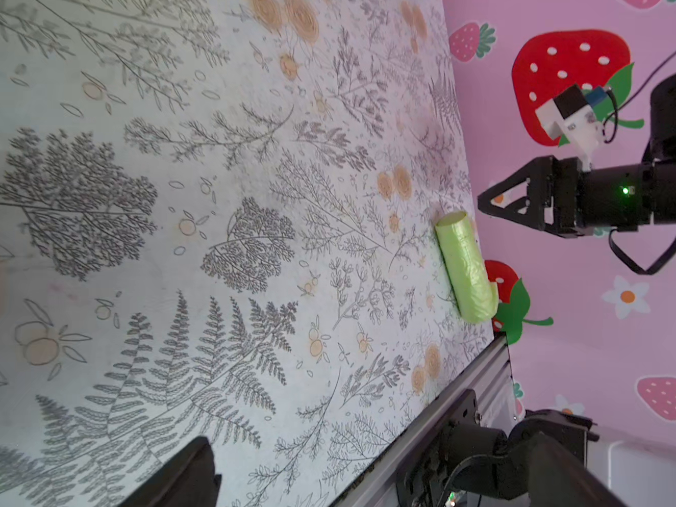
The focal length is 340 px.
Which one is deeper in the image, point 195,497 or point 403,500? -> point 403,500
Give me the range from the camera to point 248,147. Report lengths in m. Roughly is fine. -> 0.24
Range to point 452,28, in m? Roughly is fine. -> 0.62
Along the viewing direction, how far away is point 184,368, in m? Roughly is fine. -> 0.19
